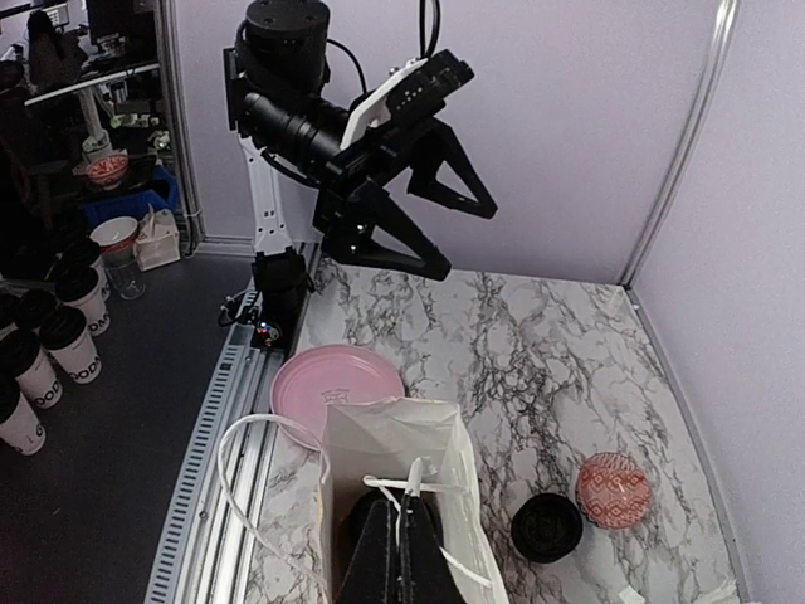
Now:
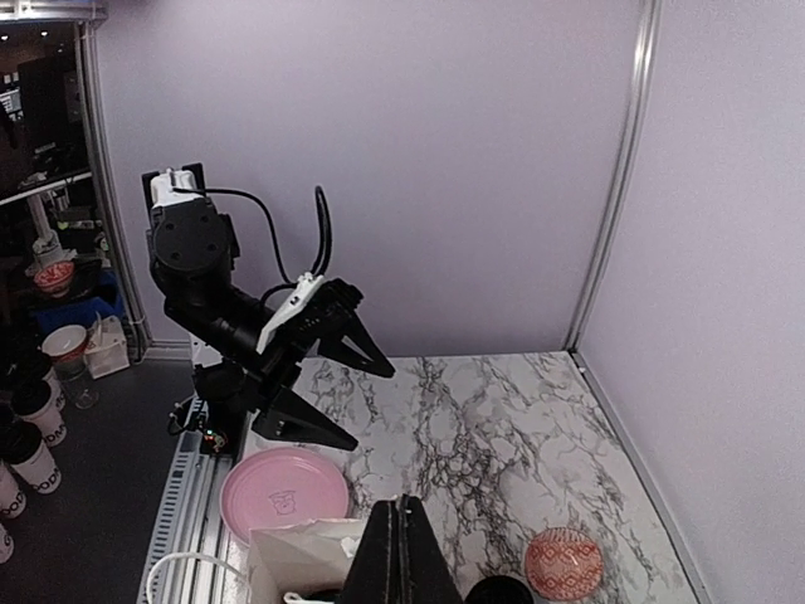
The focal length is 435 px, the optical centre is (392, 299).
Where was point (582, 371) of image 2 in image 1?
[636, 308]
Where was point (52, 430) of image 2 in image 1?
[95, 319]
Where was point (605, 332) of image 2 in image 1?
[663, 272]
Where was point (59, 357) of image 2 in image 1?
[108, 247]
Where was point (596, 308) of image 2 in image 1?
[656, 247]
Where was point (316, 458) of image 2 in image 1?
[372, 358]
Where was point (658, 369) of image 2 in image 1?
[715, 312]
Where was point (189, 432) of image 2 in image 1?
[240, 325]
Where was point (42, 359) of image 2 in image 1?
[90, 247]
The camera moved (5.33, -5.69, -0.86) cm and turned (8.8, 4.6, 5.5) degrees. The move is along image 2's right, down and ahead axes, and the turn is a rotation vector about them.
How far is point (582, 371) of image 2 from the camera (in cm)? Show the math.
In image 1: (636, 308)
Lens distortion: too large to triangulate
Estimated depth ≈ 92.1 cm
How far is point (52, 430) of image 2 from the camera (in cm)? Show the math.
In image 1: (95, 319)
Lens distortion: too large to triangulate
Estimated depth ≈ 61.6 cm
